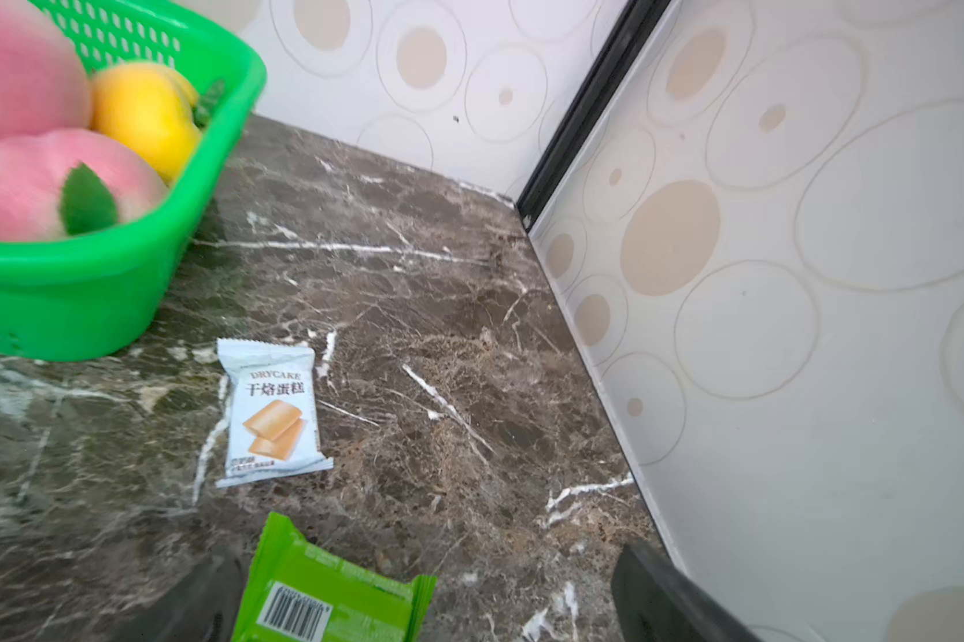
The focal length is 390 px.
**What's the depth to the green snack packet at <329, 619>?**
162 millimetres.

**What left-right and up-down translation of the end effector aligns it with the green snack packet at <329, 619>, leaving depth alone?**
44 millimetres left, 80 millimetres down.

